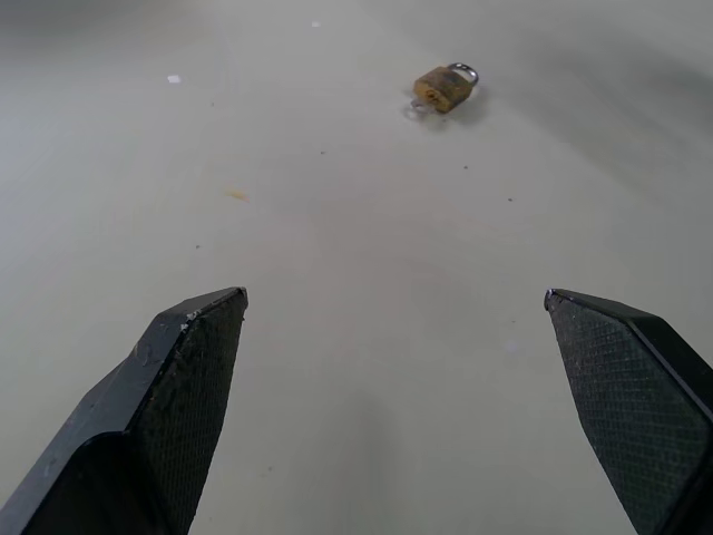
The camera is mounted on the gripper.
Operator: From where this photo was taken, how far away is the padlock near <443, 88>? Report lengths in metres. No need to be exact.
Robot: 0.23 m
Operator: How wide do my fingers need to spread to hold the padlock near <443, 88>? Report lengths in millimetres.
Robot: 24 mm
